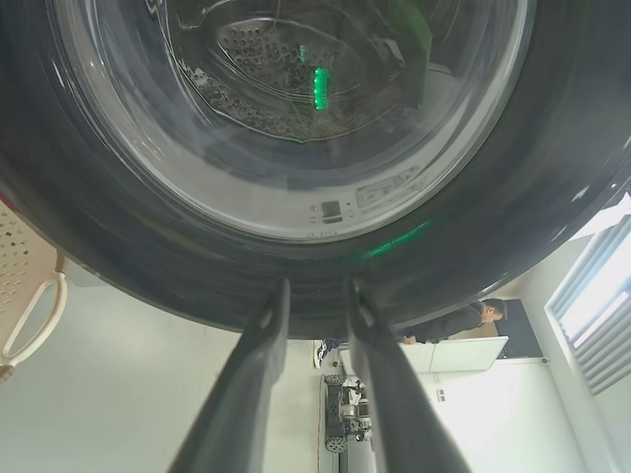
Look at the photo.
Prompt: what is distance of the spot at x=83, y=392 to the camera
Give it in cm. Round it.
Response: 55

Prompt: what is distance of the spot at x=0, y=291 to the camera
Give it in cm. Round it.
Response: 31

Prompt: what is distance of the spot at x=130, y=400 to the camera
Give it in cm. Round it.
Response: 67

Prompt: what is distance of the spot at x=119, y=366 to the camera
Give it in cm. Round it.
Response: 66

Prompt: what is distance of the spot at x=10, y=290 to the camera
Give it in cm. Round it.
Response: 32

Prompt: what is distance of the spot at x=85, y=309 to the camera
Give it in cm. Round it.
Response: 59

